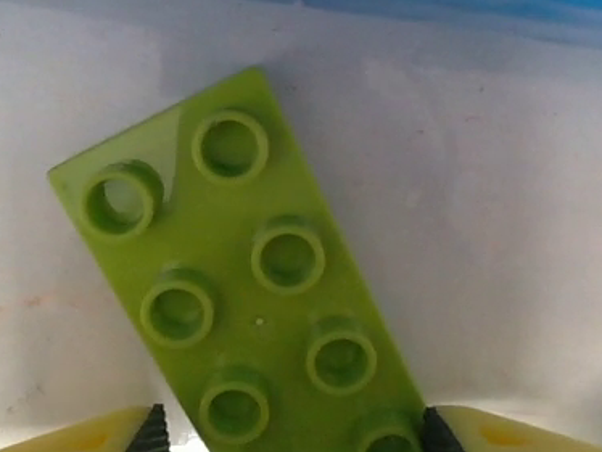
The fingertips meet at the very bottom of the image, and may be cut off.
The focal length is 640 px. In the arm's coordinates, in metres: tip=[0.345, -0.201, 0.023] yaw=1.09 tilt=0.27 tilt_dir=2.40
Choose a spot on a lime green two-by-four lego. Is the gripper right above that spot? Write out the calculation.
Lime green two-by-four lego: pixel (250, 299)
Spot straight below the gripper: (293, 437)
Gap right in the image ≈ -0.006 m
Gap up in the image ≈ 0.023 m
Image right, in the arm's axes = (cos(yaw), sin(yaw)) = (cos(1.09), sin(1.09)) = (0.462, 0.887)
Image up, in the arm's axes = (-sin(yaw), cos(yaw)) = (-0.887, 0.462)
Move = gap right × image right + gap up × image up = -0.006 × (0.462, 0.887) + 0.023 × (-0.887, 0.462) = (-0.023, 0.005) m
Target = tip + move = (0.345, -0.201) + (-0.023, 0.005) = (0.322, -0.196) m
Distance to move = √((-0.023)² + 0.005²) = 0.024 m
Lined up (within 0.02 m)? 0.024 ≥ 0.02, so no
